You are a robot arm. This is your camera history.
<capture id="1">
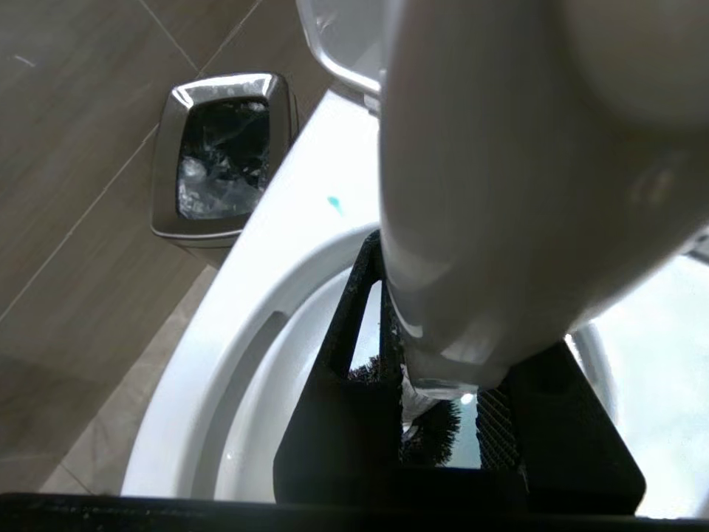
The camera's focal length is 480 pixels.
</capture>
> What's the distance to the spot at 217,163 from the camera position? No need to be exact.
66 centimetres.
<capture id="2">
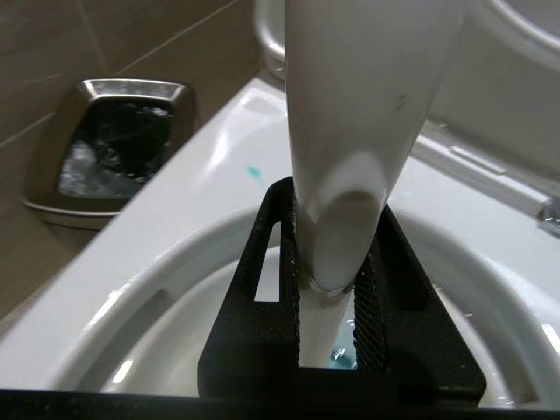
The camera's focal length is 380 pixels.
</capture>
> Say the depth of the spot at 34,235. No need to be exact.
61 centimetres.
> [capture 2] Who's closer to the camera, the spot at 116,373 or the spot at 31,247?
The spot at 116,373.
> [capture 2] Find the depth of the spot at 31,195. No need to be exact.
42 centimetres.
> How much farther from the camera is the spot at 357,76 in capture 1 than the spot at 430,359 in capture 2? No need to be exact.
31 centimetres.
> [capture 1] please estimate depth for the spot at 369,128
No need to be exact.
41 centimetres.
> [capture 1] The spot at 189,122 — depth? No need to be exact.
63 centimetres.
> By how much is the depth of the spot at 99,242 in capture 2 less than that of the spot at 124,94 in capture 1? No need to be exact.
35 centimetres.
